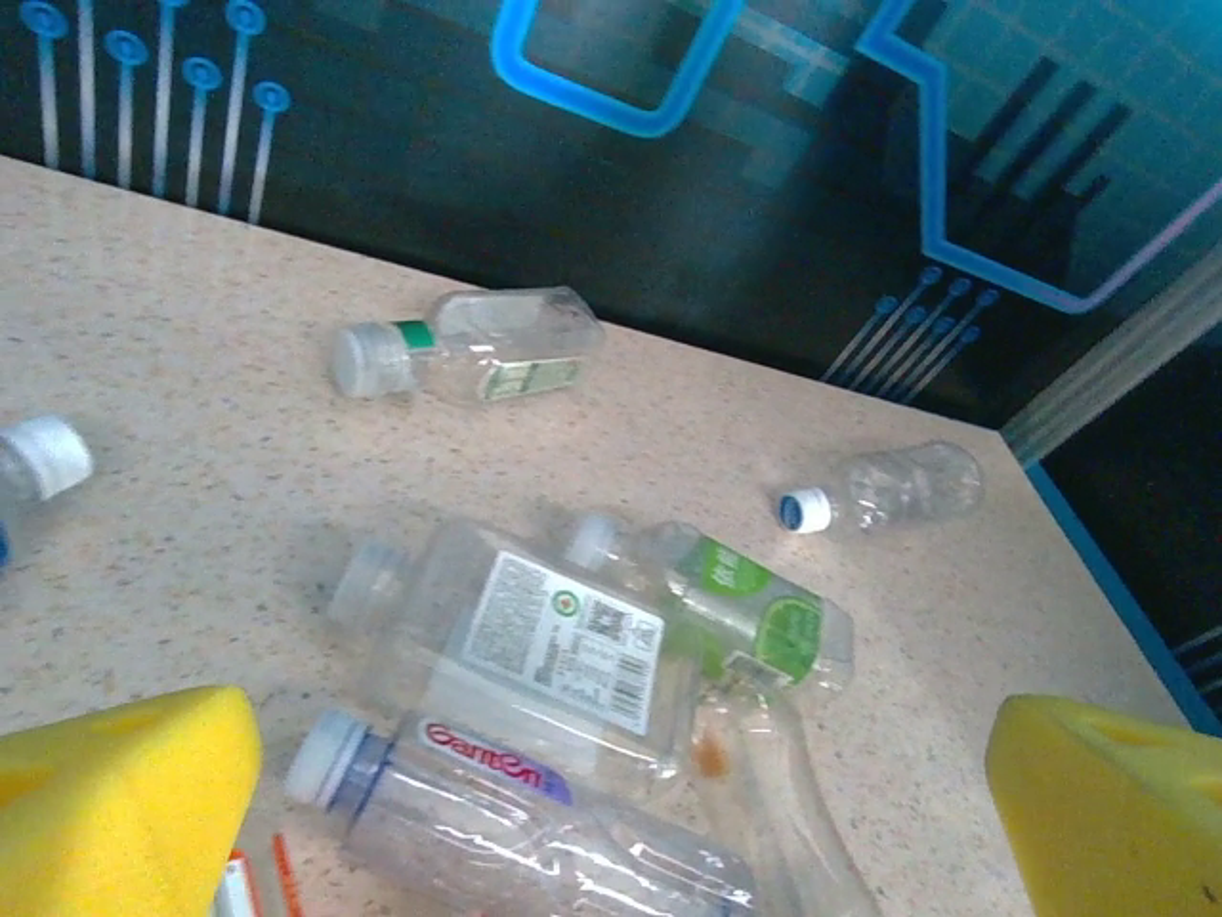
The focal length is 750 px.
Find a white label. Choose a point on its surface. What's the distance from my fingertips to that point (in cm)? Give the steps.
Where the fingertips would meet: at (620, 730), depth ≈ 9.3 cm
White label: at (545, 631), depth ≈ 32.3 cm
Forward = object depth − fingertip depth = 32.3 − 9.3 = 23.0 cm
Right of the fingertips ≈ -3.0 cm
Down from the fingertips ≈ 4.1 cm
Distance = √(forward² + right² + down²) = √(23.0² + (-3.0)² + 4.1²) = 23.6 cm
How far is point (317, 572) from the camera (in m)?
0.348
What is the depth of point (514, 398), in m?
0.488
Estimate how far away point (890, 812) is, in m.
0.405
